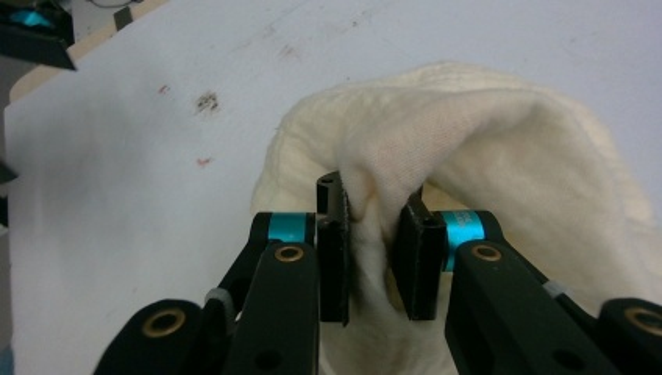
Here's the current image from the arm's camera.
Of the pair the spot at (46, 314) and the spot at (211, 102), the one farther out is the spot at (211, 102).
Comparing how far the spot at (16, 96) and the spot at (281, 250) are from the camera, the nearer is the spot at (281, 250).
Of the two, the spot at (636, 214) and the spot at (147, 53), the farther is the spot at (147, 53).
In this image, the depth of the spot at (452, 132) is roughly 10 cm.
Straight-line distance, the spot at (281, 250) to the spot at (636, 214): 15 cm.
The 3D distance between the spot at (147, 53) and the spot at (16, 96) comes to 15 cm.
